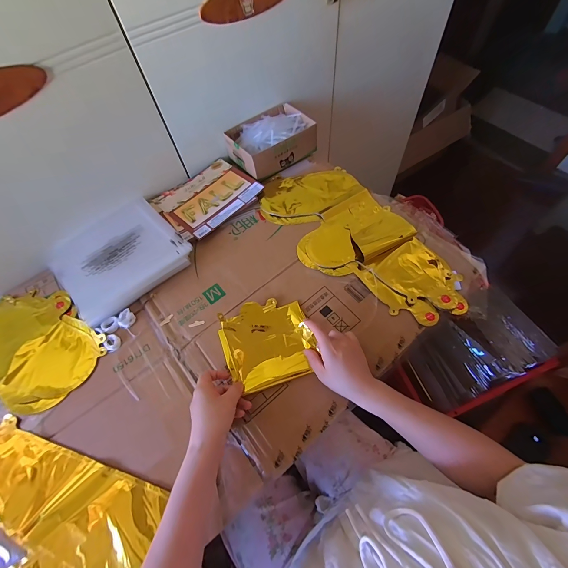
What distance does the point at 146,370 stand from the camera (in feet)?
1.54

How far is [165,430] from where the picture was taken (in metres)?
0.43

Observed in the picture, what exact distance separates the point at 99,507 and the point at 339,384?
356mm

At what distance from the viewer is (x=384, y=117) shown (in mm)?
1213

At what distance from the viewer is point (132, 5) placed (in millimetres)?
559

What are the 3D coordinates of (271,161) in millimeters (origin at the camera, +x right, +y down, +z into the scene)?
(-28, -277, 646)

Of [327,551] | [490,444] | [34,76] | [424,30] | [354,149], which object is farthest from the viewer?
[354,149]

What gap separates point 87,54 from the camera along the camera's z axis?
45.4 cm

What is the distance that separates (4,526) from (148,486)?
190 mm

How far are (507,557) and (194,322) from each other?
1.509 ft

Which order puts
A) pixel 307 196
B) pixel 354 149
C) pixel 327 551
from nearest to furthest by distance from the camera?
pixel 327 551 → pixel 307 196 → pixel 354 149

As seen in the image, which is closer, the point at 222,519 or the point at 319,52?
the point at 222,519

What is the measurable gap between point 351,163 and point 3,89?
129.4cm

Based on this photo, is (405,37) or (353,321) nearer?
(353,321)

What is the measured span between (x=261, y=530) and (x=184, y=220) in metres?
0.58

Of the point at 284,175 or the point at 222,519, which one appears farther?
the point at 284,175

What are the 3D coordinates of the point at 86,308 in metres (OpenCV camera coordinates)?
(-0.349, 0.043, 0.510)

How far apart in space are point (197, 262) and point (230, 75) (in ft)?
1.40

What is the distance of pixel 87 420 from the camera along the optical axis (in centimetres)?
43.8

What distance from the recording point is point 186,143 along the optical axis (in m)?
0.65

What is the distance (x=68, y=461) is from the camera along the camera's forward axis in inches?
16.13

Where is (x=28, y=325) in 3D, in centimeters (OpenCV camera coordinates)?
(-45.6, 7.3, 51.7)

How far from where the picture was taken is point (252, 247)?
580mm
